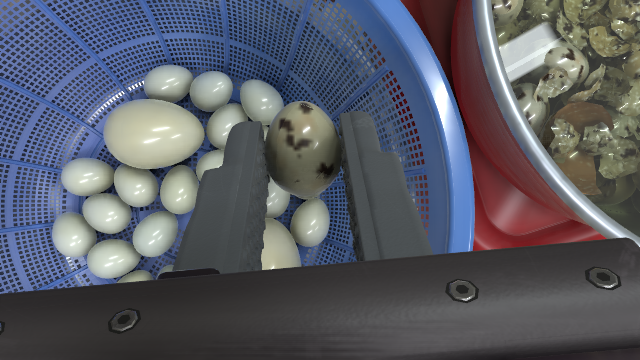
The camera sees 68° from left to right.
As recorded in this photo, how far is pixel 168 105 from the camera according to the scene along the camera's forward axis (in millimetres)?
273

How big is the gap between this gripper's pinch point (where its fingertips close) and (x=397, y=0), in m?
0.083

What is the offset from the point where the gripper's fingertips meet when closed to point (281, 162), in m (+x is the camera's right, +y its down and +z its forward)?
(-0.006, 0.007, -0.017)

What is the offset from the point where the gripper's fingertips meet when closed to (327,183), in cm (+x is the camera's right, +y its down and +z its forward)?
(0.8, 1.4, -1.0)

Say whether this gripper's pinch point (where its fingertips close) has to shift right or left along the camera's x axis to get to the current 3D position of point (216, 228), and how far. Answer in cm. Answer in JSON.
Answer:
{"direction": "left", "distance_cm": 1.8}

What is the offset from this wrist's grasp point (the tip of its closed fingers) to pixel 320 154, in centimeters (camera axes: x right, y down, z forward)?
(0.6, 0.5, -1.8)

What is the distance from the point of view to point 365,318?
0.223 feet

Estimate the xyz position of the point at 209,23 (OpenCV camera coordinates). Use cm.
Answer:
(-6.3, -8.9, 27.1)

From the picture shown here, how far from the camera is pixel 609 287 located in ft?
0.226

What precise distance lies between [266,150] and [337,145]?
22 millimetres

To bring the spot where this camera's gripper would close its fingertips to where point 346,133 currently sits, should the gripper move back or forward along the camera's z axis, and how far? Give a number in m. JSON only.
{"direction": "back", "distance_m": 0.019}

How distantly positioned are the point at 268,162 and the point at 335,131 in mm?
23

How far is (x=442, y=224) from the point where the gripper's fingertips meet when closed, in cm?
7.9

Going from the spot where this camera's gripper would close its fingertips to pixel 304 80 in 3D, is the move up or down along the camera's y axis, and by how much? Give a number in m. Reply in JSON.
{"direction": "up", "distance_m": 0.045}

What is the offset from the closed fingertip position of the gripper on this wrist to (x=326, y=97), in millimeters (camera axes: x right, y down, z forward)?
(10, -37, 126)

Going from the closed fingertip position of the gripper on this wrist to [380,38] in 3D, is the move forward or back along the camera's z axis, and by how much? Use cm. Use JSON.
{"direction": "forward", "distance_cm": 4.8}

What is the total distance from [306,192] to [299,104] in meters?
0.028

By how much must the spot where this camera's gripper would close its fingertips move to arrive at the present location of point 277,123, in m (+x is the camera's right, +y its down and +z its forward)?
(-0.007, -0.004, -0.017)

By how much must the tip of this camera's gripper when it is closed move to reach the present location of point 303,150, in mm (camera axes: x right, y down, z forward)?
(1, 4, -20)

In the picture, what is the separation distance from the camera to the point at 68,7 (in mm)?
254
